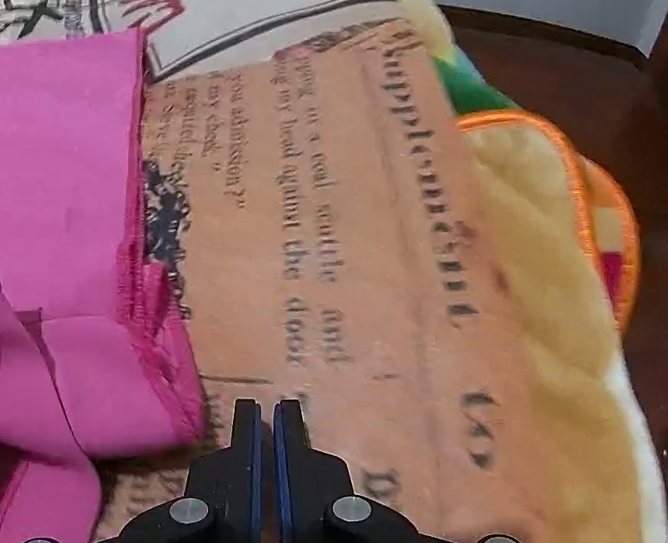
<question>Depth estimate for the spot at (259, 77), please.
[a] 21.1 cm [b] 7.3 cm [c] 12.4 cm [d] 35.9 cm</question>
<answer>a</answer>
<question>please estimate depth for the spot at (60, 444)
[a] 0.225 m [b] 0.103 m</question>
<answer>b</answer>
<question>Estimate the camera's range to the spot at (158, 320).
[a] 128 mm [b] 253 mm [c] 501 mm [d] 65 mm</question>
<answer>a</answer>
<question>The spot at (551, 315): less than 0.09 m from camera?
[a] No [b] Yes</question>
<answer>a</answer>
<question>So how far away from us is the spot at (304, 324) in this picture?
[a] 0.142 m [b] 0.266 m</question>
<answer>a</answer>
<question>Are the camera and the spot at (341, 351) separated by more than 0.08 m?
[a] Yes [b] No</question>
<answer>a</answer>
